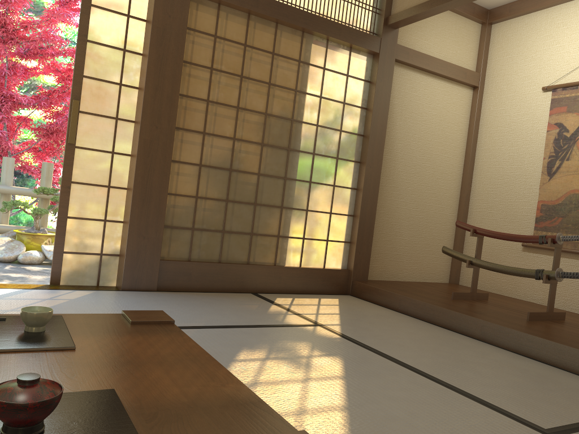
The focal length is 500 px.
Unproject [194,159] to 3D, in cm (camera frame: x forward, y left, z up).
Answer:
(386, 73, 44)

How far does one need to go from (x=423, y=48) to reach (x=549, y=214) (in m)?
1.97

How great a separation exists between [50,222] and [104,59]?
6457mm

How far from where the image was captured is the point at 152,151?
3.60 metres

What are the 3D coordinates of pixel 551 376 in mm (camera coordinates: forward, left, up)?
(2672, -1397, -851)

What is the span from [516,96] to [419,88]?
964mm

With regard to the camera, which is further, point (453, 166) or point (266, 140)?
point (453, 166)

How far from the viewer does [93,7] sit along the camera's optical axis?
3522 mm

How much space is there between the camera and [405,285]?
4735 millimetres

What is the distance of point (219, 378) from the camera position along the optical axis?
3.58ft

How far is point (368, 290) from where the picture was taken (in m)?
4.41

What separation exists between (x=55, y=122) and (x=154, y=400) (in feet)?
20.5

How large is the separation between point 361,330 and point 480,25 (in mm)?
3776

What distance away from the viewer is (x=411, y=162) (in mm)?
4956

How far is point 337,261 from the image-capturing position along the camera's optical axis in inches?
182

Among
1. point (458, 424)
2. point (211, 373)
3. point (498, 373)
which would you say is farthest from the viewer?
point (498, 373)

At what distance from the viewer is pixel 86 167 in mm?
3583

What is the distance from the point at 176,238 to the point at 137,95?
1101mm

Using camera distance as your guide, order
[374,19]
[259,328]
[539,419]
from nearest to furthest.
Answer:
[539,419] < [259,328] < [374,19]

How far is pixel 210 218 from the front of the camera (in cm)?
396

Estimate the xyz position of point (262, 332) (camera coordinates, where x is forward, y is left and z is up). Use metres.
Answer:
(2.86, 0.15, -0.66)

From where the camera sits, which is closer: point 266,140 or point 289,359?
point 289,359

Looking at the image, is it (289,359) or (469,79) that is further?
(469,79)
